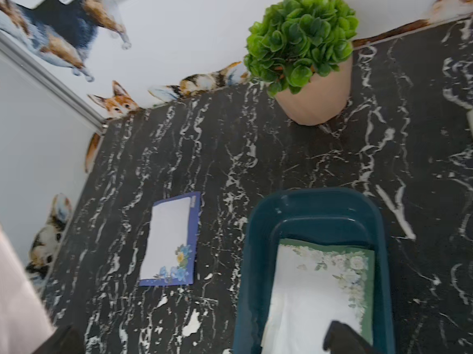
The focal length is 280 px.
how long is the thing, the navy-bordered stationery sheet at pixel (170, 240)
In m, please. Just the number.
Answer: 0.164
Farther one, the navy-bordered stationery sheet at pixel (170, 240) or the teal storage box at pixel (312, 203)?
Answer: navy-bordered stationery sheet
